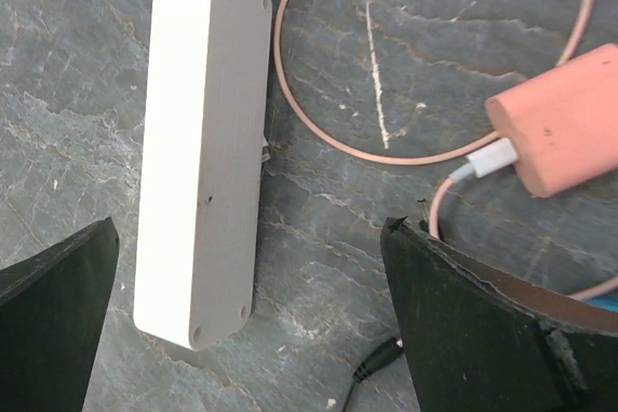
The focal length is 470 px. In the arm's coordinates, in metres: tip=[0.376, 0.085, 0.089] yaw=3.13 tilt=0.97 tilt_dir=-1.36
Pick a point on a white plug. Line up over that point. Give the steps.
White plug: pixel (213, 2)
Where the gripper would land: (298, 219)
Error right in the image ≈ -0.022 m
Error up in the image ≈ 0.086 m
Image right, in the arm's axes = (cos(yaw), sin(yaw)) = (cos(3.13), sin(3.13)) = (-1.000, 0.012)
Image up, in the arm's axes = (-sin(yaw), cos(yaw)) = (-0.012, -1.000)
Move = error right × image right + error up × image up = -0.022 × (-1.000, 0.012) + 0.086 × (-0.012, -1.000) = (0.021, -0.086) m
Goal = tip + move = (0.376, 0.085) + (0.021, -0.086) = (0.397, -0.001) m
Distance to move = √(0.021² + (-0.086)²) = 0.089 m
Lined up to begin with (within 0.02 m)? 0.089 ≥ 0.02, so no
